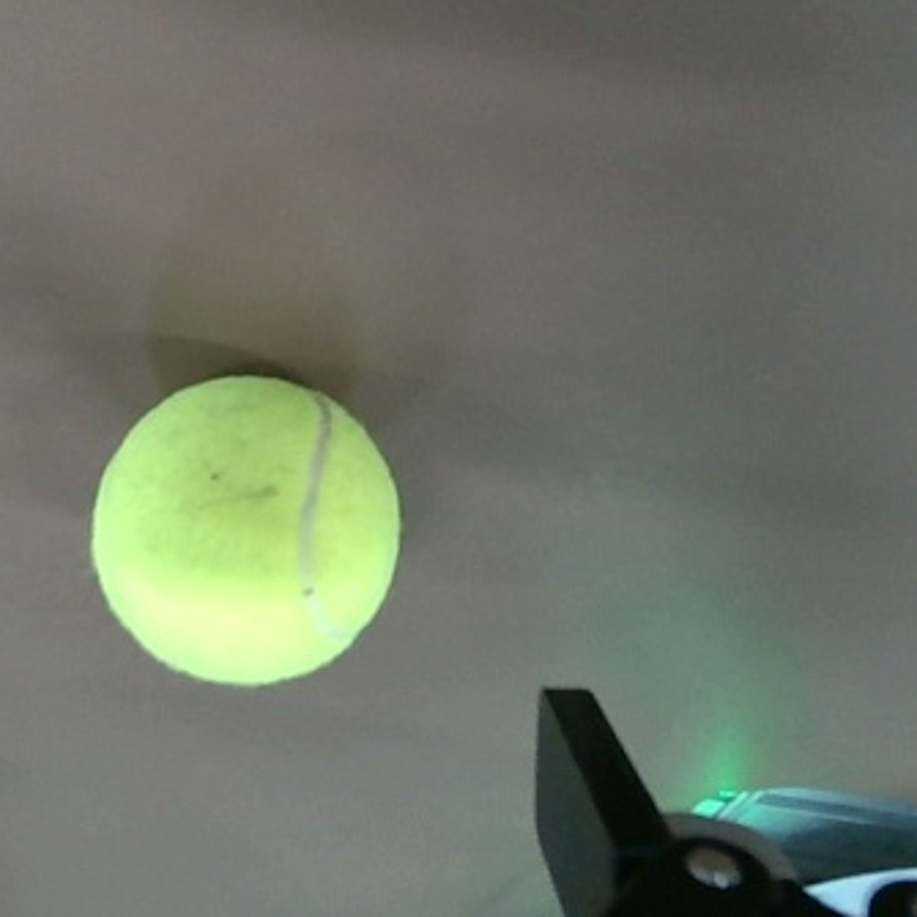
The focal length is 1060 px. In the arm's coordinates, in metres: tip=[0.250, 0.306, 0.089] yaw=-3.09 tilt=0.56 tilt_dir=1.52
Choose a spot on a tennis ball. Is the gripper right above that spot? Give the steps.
Tennis ball: at (247, 518)
Where the gripper would land: (265, 439)
Error right in the picture ≈ -0.002 m
Error up in the picture ≈ -0.009 m
Picture right, in the arm's axes = (cos(yaw), sin(yaw)) = (cos(-3.09), sin(-3.09)) = (-0.999, -0.052)
Picture up, in the arm's axes = (-sin(yaw), cos(yaw)) = (0.052, -0.999)
Move = error right × picture right + error up × picture up = -0.002 × (-0.999, -0.052) + (-0.009) × (0.052, -0.999) = (0.002, 0.009) m
Target = tip + move = (0.250, 0.306) + (0.002, 0.009) = (0.252, 0.315) m
Distance to move = √(0.002² + 0.009²) = 0.009 m
Lined up (within 0.02 m)? 0.009 < 0.02, so yes
